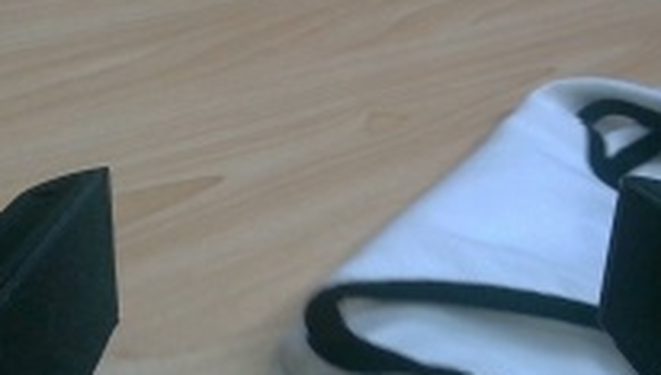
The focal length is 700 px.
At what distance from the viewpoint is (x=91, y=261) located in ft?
0.29

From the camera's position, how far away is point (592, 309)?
0.639 feet

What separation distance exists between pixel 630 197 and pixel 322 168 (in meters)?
0.16

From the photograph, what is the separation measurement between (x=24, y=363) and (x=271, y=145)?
0.19 m

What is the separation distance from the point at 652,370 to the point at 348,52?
0.776ft

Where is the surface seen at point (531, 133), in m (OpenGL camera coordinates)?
(0.074, 0.020, -0.263)

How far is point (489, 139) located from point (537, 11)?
14.6 cm

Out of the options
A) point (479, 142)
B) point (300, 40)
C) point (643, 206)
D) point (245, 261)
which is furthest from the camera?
point (300, 40)

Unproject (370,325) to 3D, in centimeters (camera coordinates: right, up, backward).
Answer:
(1.0, -3.5, -17.8)

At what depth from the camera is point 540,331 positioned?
194mm

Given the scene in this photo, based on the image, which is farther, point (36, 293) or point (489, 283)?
point (489, 283)

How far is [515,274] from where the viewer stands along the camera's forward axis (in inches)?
7.98

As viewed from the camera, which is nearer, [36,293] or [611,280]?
[36,293]

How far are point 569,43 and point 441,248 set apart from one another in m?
0.19

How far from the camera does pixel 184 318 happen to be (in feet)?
0.63

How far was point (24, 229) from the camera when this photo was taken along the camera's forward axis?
78 millimetres

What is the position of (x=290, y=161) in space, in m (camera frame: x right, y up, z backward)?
(-0.015, 0.009, -0.249)

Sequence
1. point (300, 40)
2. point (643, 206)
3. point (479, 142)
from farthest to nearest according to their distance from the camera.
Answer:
1. point (300, 40)
2. point (479, 142)
3. point (643, 206)

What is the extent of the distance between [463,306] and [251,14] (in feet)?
0.62

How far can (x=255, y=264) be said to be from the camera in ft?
0.69

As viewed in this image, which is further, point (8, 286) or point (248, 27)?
point (248, 27)

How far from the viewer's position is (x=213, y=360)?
185 millimetres

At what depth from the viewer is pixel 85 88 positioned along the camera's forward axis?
0.26m
